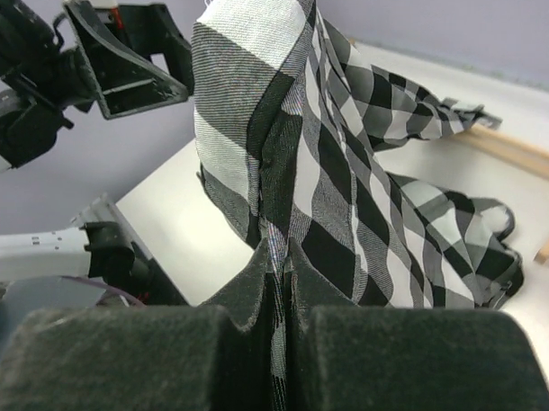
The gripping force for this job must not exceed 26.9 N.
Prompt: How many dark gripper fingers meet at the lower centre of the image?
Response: Two gripper fingers meet there.

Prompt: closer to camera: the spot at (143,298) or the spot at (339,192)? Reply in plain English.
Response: That would be the spot at (339,192).

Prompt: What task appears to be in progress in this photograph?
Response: A robotic gripper appears to be lifting or arranging a black-and-white checkered piece of fabric.

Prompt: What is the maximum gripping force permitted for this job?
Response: 26.9 N

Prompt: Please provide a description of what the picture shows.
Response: The picture shows a dark gripper holding black-and-white checkered fabric above a white surface, with other robotic equipment at the left and light wooden pieces at the right.

